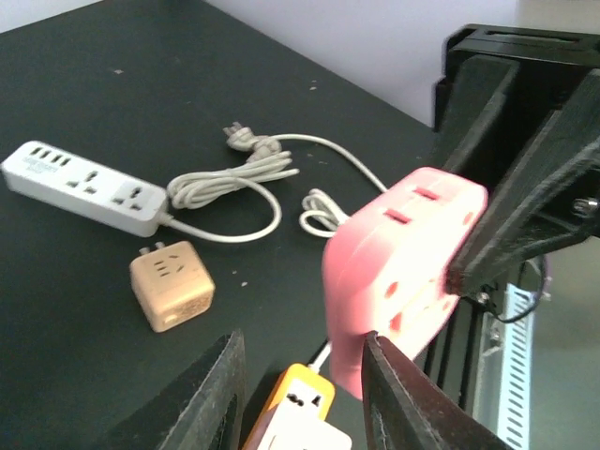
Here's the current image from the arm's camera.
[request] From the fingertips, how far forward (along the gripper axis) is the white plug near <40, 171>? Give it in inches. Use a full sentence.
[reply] The remaining forward travel before the fingers are even with the white plug near <40, 171> is 11.3 in.
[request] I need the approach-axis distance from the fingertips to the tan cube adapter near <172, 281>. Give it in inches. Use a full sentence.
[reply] The approach depth from the fingertips to the tan cube adapter near <172, 281> is about 7.8 in.
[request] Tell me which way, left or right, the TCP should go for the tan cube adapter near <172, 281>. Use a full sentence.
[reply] To center on the tan cube adapter near <172, 281>, the arm must translate left.
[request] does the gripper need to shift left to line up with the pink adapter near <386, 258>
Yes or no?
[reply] no
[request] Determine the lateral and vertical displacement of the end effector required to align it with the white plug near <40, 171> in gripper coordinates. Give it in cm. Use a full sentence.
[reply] The in-plane displacement from the gripper axis to the white plug near <40, 171> amounts to 27.3 cm left and 3.8 cm down.
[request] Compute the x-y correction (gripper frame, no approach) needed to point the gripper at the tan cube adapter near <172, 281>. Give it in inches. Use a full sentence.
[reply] The alignment correction needed for the tan cube adapter near <172, 281> in gripper coordinates is 4.6 in left and 4.4 in down.
